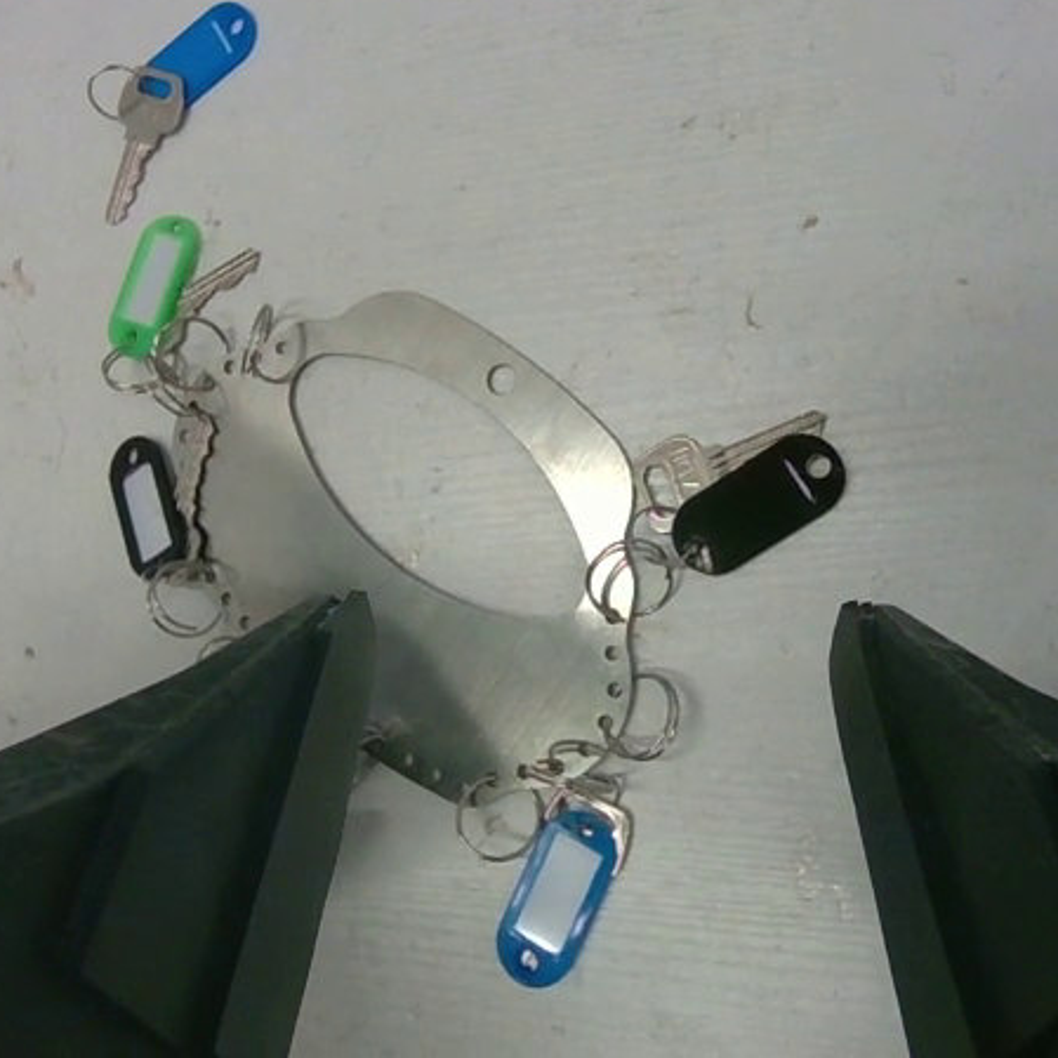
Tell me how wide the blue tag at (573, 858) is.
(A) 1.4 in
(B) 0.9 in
B
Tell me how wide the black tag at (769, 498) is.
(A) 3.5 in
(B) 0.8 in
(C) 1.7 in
B
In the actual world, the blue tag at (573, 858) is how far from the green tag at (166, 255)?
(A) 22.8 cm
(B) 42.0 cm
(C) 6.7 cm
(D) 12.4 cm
A
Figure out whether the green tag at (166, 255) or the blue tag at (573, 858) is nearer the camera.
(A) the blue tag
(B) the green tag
A
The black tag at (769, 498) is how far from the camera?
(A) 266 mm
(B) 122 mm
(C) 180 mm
A
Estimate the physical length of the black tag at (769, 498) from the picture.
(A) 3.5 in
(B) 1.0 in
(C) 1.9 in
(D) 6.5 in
C
